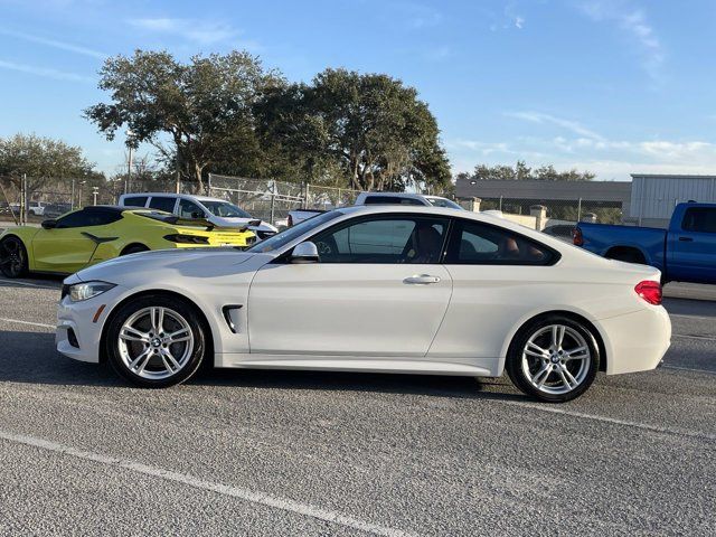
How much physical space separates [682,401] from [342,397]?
2.82 m

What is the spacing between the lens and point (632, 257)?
14.6 m

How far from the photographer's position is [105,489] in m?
3.79

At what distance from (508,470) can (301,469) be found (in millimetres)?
1201

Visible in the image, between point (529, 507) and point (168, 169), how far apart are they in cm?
4399

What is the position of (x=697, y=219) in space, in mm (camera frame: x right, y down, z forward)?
(6503, -932, 14188)

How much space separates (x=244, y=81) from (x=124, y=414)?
39.4 metres

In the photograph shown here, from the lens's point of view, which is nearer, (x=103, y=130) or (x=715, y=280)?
(x=715, y=280)

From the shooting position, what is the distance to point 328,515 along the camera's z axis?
11.8 feet

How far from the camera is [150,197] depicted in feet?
58.3

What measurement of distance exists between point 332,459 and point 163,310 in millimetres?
2062

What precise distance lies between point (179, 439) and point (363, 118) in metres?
37.5

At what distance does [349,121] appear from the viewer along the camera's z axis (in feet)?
136

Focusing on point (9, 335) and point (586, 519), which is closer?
point (586, 519)

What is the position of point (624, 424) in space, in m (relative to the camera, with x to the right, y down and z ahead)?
(1.92, 1.13, 5.34)

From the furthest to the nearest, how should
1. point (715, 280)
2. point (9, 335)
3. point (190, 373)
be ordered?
point (715, 280), point (9, 335), point (190, 373)

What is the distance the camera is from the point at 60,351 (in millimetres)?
5918

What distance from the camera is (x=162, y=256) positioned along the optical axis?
5.99 metres

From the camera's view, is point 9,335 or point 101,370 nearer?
point 101,370

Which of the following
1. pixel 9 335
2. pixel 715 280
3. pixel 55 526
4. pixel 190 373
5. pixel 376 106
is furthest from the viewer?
pixel 376 106

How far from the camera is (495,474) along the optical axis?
4.23m

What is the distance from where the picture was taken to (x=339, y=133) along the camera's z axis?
136ft

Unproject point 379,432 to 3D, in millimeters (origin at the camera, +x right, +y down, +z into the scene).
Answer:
(145, 1086, 4910)
